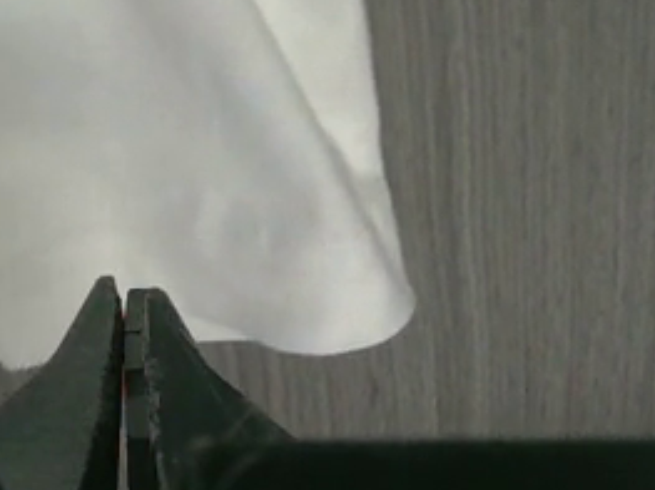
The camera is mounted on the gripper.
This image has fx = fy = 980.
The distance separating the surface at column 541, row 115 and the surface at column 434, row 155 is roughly 2 cm.
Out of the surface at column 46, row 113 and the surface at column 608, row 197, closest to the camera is the surface at column 46, row 113.
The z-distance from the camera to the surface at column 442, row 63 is 20 cm.
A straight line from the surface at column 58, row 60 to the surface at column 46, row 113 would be 1 cm long.
